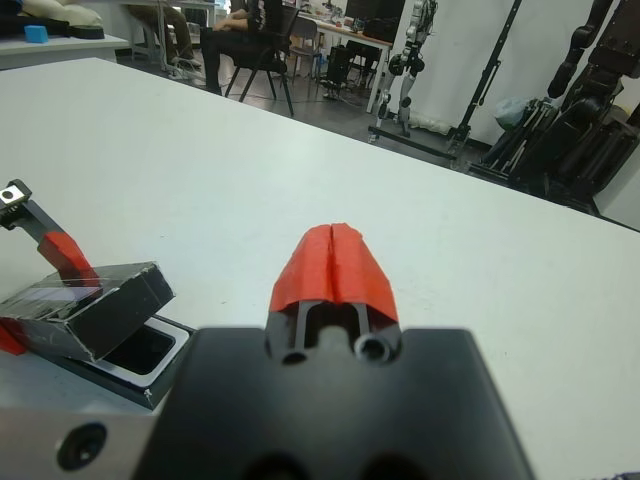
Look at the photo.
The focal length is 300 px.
1. Find the depth of pixel (543, 175). [meters] Digits only.
1.919
2. Pixel (202, 266) — depth? [meters] Digits only.
0.282
3. Distance from camera to pixel (540, 391): does it exceed 0.18 meters?
Yes.
